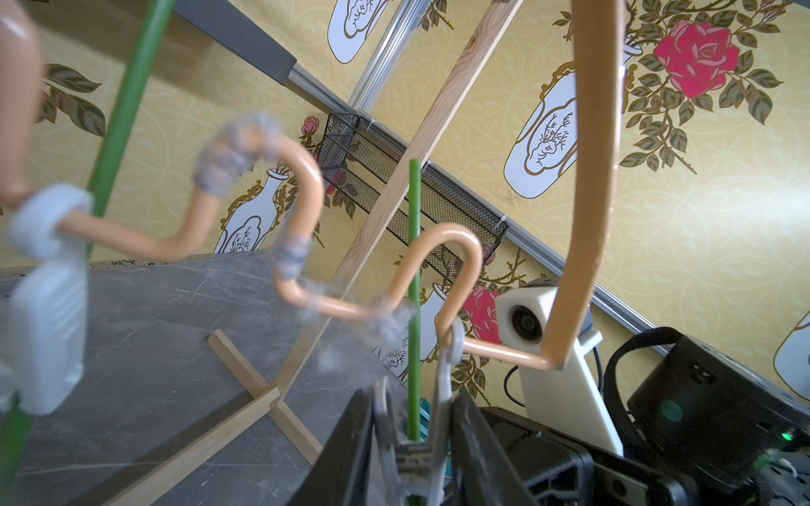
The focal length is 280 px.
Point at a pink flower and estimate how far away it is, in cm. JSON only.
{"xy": [696, 53], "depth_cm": 50.8}
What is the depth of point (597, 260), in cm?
8.5
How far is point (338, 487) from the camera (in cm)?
5.9
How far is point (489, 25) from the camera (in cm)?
28.1
